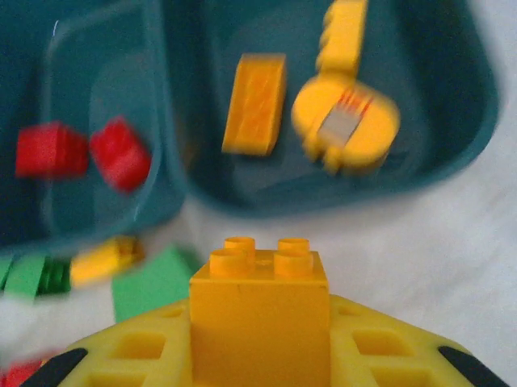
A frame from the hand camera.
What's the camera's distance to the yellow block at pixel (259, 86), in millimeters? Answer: 215 millimetres
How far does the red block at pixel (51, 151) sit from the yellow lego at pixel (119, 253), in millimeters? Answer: 101 millimetres
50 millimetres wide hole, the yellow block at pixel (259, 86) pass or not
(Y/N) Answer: Y
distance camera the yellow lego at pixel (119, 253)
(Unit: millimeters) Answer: 211 millimetres
